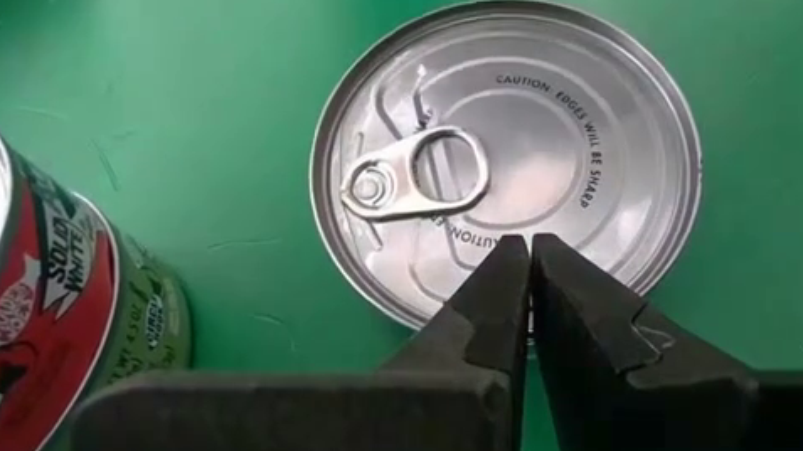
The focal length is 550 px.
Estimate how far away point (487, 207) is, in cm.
11.5
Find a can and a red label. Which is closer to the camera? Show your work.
Can: at (507, 127), depth: about 12.2 cm
Red label: at (14, 371), depth: about 9.1 cm
Depths: 9.1 < 12.2
Closer to the camera: red label
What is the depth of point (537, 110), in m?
0.123
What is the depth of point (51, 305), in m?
0.097
